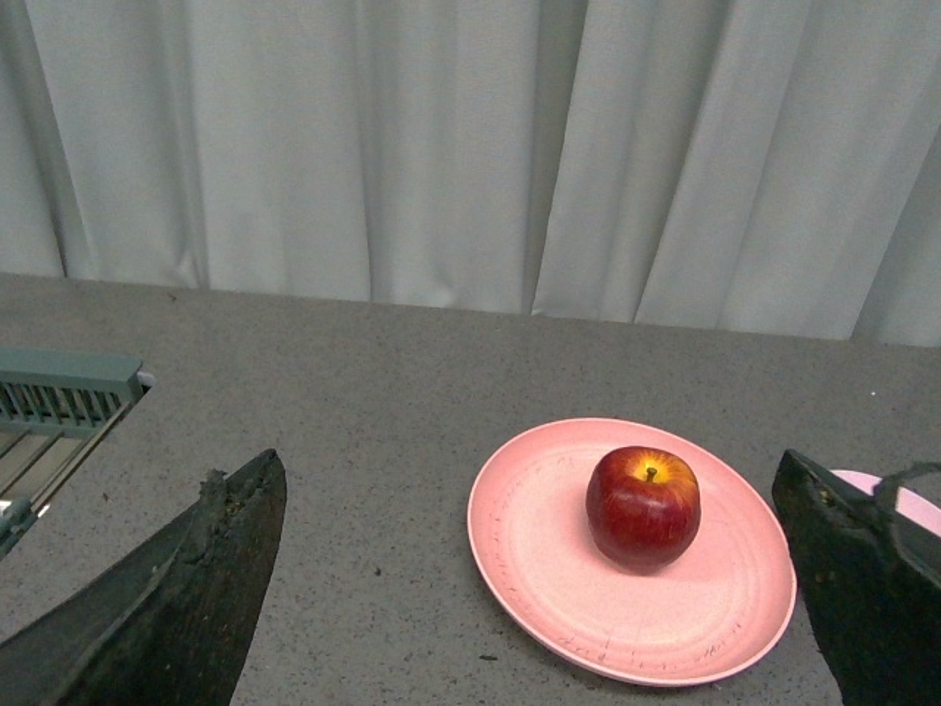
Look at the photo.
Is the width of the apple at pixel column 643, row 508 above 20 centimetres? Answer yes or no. No
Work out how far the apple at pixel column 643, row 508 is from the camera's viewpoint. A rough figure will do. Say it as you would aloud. Thirty-eight centimetres
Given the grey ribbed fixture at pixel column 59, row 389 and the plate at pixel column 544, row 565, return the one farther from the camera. The grey ribbed fixture
